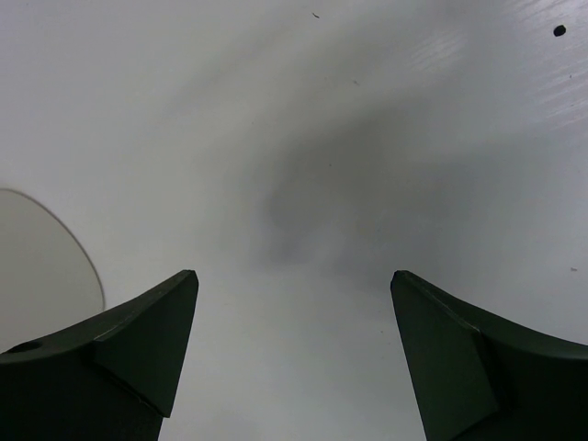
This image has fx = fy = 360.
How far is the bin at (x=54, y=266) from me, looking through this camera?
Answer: approximately 288 mm
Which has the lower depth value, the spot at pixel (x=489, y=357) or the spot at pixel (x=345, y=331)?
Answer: the spot at pixel (x=489, y=357)
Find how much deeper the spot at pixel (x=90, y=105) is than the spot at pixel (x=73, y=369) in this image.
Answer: approximately 159 mm
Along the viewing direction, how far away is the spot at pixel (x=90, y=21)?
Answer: approximately 199 mm
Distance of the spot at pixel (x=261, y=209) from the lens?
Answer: approximately 211 mm
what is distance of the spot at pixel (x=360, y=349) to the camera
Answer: approximately 231 mm
